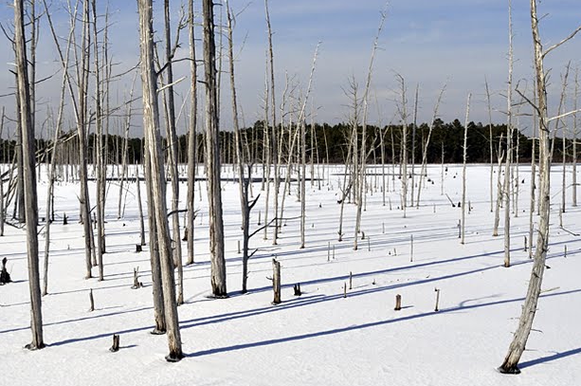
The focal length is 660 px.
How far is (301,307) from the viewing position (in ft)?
30.3

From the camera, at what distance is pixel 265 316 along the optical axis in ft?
28.6

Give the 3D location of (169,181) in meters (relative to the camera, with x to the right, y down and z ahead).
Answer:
(-7.63, -0.71, 40.69)

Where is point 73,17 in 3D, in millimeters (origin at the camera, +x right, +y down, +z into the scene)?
(-3530, -2855, 10361)

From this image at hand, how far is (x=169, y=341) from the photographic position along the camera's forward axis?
676cm

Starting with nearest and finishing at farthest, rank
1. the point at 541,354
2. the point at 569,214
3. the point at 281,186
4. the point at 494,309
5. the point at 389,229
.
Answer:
the point at 541,354
the point at 494,309
the point at 389,229
the point at 569,214
the point at 281,186

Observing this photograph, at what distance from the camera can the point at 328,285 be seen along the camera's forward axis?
10.9 metres

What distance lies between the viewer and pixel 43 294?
10.1 m

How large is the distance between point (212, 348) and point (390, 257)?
7452 mm

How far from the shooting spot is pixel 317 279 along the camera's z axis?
1144cm

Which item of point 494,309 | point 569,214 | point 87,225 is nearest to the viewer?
point 494,309

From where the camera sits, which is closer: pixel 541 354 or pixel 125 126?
pixel 541 354

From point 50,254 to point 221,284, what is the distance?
6352 millimetres

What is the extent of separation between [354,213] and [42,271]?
13963mm

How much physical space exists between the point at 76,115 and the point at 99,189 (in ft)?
5.08

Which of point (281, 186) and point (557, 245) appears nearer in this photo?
point (557, 245)

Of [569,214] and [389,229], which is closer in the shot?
[389,229]

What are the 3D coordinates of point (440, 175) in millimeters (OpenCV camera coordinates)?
(10248, -1187, 46562)

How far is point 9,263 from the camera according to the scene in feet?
42.0

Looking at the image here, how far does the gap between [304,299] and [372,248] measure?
19.1ft

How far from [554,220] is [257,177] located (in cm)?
2947

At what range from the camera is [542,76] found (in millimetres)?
6399

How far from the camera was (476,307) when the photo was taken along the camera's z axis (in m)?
9.45
